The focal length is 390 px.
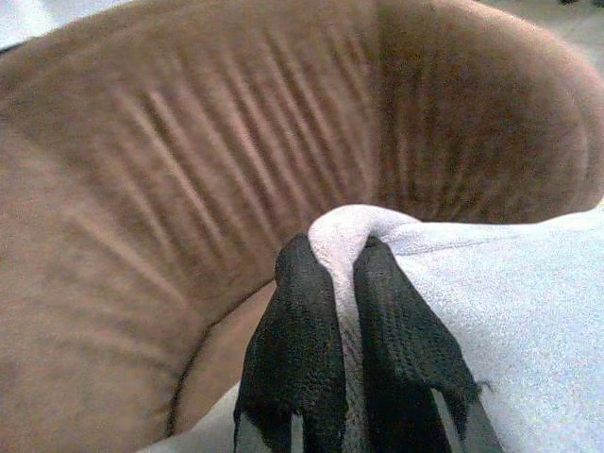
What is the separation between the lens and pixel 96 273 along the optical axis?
1.314 feet

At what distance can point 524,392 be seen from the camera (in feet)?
0.256

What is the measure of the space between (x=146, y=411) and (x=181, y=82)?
0.377 metres

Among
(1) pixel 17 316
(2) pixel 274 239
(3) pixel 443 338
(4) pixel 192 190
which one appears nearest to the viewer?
(3) pixel 443 338

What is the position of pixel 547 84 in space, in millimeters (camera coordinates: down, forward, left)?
(-183, 491, -303)

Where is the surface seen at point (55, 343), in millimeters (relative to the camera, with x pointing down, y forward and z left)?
(100, 344, 222)

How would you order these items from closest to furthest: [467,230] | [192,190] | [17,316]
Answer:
[467,230] → [17,316] → [192,190]

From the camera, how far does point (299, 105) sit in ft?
1.745

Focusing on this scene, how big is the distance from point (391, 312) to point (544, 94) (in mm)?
545

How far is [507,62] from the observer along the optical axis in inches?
19.62

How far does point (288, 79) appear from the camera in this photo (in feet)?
1.710

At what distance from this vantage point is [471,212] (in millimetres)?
616

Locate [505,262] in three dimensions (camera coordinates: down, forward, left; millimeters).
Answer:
(9, 109, -56)

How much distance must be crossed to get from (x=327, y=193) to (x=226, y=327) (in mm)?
250

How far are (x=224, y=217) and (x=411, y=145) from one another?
29.3 centimetres

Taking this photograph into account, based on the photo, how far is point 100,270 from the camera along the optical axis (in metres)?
0.404

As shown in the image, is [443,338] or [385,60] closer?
[443,338]

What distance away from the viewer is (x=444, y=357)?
6.2cm

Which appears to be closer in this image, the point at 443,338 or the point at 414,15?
the point at 443,338

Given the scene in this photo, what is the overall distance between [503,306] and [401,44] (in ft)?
1.705

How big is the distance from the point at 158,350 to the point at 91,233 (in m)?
0.156

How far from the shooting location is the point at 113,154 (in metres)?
0.428

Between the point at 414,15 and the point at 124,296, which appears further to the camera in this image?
the point at 414,15
